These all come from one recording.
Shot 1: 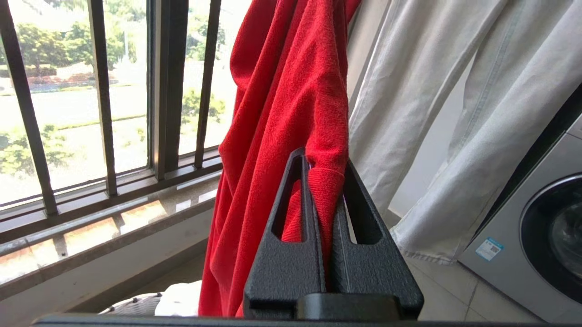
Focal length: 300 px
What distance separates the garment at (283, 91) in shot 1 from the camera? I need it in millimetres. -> approx. 159 millimeters
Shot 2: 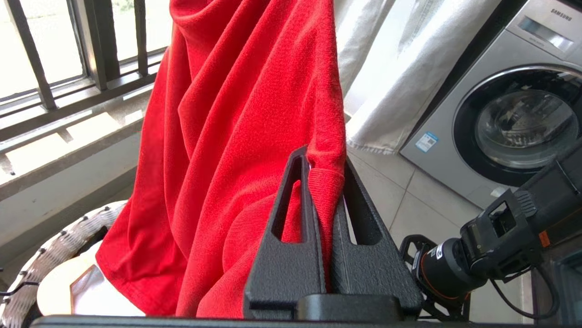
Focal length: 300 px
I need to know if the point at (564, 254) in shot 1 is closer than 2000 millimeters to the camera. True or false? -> true
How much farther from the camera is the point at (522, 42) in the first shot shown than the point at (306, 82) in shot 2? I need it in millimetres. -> 353 millimeters
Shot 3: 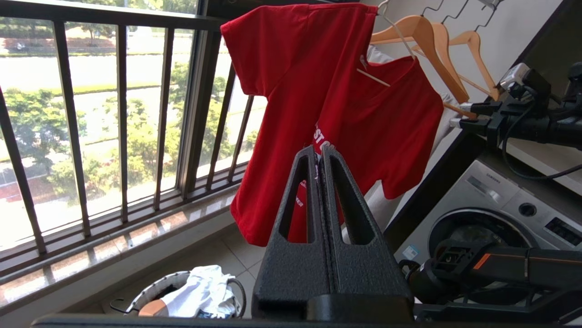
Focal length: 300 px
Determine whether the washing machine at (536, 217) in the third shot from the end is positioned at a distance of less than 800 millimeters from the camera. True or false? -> false
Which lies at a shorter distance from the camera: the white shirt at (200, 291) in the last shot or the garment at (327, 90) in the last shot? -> the garment
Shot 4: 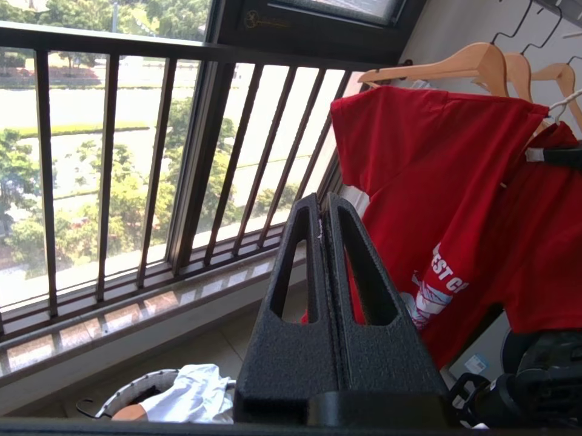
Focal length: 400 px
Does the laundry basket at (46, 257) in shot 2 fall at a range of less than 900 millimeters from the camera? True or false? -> true
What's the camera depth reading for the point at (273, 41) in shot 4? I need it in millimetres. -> approx. 977 millimeters
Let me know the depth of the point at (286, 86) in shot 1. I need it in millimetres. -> approx. 158 millimeters
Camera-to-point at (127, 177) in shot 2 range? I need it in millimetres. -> approx. 882 millimeters
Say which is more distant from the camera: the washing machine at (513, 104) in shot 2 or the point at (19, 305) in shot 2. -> the washing machine at (513, 104) in shot 2
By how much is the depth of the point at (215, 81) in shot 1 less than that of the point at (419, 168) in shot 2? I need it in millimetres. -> 575 millimeters
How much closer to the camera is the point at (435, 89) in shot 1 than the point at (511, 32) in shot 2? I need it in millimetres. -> 353 millimeters
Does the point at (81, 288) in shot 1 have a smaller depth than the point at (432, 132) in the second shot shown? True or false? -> true
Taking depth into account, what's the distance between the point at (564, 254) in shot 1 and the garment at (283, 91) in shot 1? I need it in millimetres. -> approx. 1313 millimeters
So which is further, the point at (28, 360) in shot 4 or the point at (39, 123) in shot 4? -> the point at (28, 360) in shot 4
